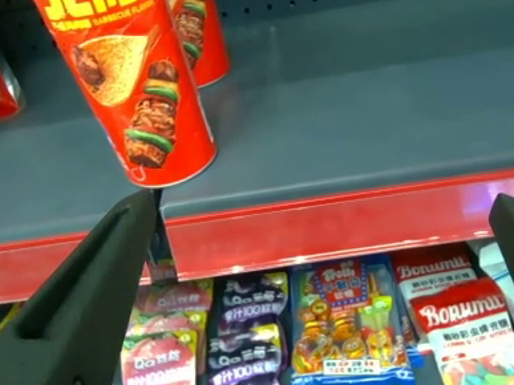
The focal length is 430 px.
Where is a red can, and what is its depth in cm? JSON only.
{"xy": [141, 72], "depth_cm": 22.5}
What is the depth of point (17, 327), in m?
0.076
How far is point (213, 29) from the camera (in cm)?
35.2
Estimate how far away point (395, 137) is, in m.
0.280
